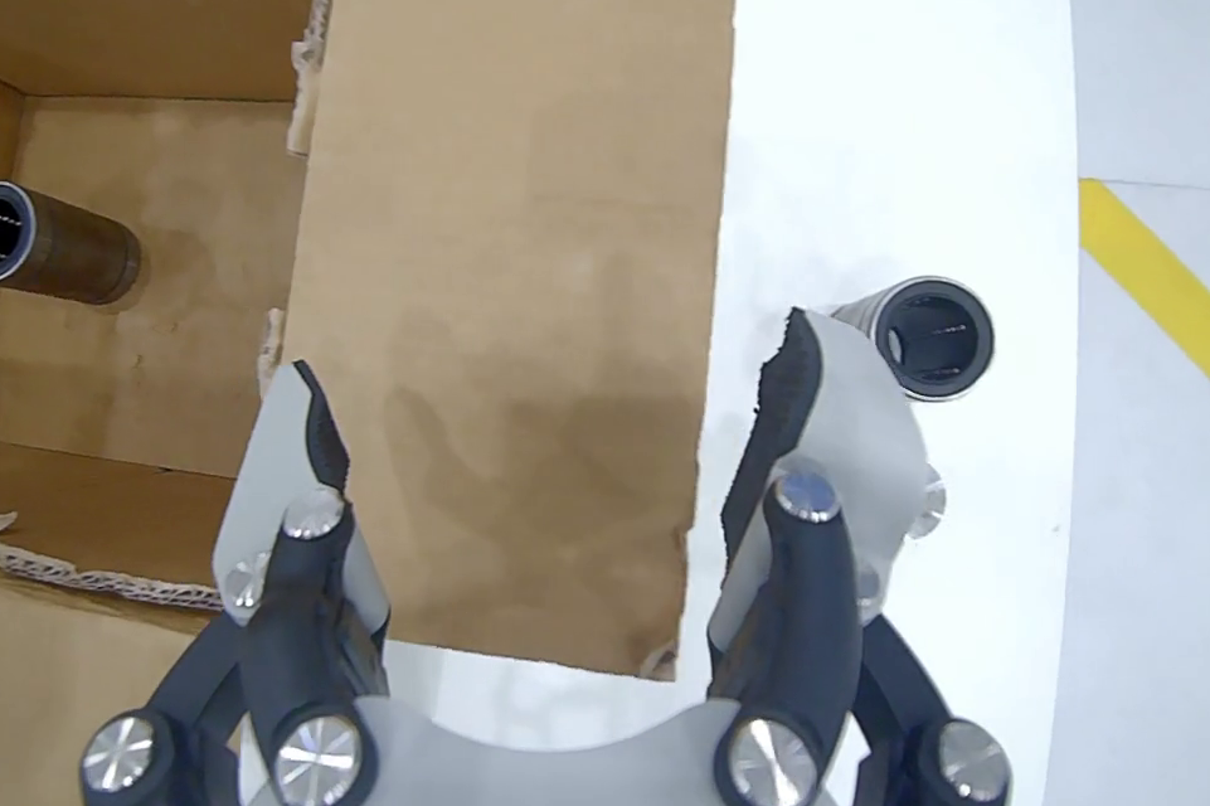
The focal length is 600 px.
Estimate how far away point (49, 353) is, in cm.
34.5
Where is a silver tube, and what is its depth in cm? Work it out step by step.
Pixel: (929, 331)
Edge pixels: (888, 290), (977, 381)
Size in the image = sqrt((977 - 888)^2 + (381 - 290)^2) = 127 px
Actual size: about 5.2 cm
Depth = focal length * actual size / size in the image = 600 * 5.2 / 127 = 24.6 cm
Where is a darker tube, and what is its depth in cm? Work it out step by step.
Pixel: (37, 252)
Edge pixels: (37, 293), (56, 198)
Size in the image = sqrt((56 - 37)^2 + (293 - 198)^2) = 97 px
Actual size: about 4.9 cm
Depth = focal length * actual size / size in the image = 600 * 4.9 / 97 = 30.3 cm
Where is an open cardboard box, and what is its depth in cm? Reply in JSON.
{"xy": [37, 617], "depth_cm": 16.8}
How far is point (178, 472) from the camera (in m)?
0.32
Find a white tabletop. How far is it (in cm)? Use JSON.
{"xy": [895, 25], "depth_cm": 31.7}
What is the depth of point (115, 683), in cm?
16.5
